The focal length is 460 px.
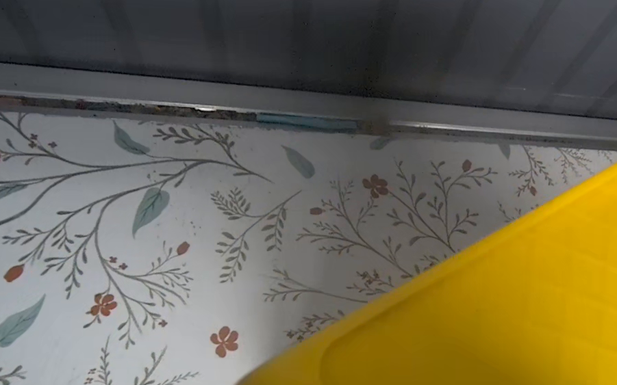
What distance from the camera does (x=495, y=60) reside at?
1.191ft

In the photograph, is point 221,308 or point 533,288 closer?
point 533,288

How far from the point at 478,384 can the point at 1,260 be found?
310mm

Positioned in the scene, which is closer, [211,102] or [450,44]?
[450,44]

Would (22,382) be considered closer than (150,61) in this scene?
Yes

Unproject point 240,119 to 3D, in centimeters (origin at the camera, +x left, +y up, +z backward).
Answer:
(4.5, 4.8, -38.2)

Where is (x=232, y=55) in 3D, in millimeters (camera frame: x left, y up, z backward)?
(48, 89, -375)

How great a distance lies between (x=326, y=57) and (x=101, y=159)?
0.164 metres

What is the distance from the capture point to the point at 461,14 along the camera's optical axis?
326 millimetres

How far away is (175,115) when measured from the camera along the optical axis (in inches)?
14.87

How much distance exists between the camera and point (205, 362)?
0.294 m

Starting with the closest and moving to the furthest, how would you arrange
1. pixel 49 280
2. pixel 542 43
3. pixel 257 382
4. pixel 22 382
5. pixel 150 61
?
pixel 257 382
pixel 22 382
pixel 49 280
pixel 542 43
pixel 150 61

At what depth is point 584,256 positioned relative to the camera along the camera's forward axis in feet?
0.300

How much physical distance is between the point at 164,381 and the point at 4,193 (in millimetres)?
142

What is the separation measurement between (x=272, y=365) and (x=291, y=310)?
0.233 metres

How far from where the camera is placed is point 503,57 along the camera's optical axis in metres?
0.358

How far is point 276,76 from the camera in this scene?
392 millimetres

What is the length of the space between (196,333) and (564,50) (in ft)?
1.091

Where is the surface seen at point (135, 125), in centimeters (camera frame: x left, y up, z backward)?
(10.7, 3.8, -35.6)

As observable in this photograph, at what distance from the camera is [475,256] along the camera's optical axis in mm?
89

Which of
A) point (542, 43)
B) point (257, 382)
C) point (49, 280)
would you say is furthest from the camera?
point (542, 43)

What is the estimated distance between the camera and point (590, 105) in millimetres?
403

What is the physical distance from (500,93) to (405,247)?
0.168 metres
